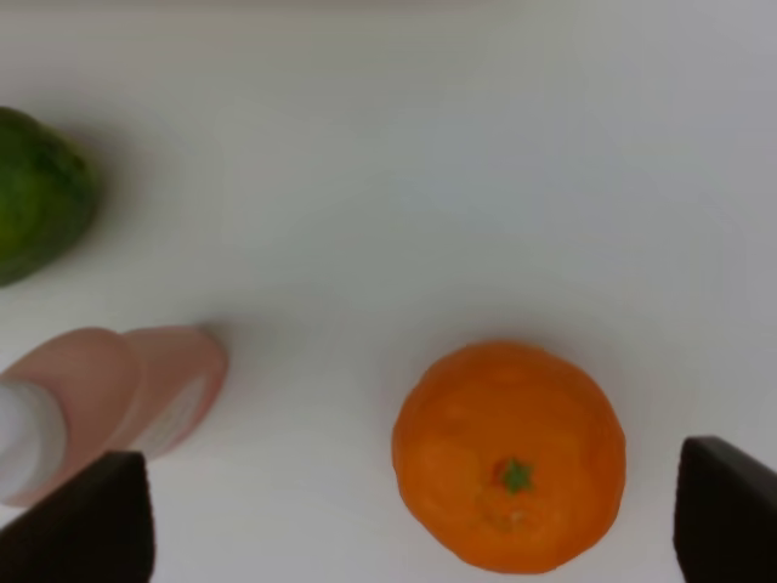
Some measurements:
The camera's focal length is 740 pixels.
required fingertip move to reach the green round fruit	Left 0.109 m, up 0.009 m, forward 0.141 m.
the pink bottle lateral displacement from the fingertips	Left 0.078 m.
L/R of the orange w.r.t. gripper	Right.
the orange along-axis distance ahead of gripper	0.086 m.
